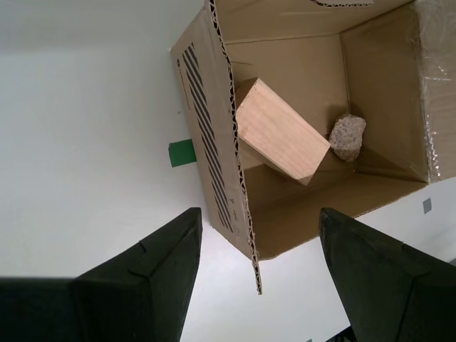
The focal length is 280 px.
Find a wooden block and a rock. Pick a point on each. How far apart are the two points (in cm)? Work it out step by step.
Wooden block: at (290, 146), depth ≈ 32.5 cm
Rock: at (345, 138), depth ≈ 38.4 cm
Offset across the image ≈ 9.0 cm
Depth offset = 38.4 − 32.5 = 5.9 cm
Distance = √(offset across the image² + depth offset²) = √(9.0² + 5.9²) = 10.8 cm
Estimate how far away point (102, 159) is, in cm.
28.8
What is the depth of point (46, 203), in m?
0.272
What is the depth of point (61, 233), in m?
0.280
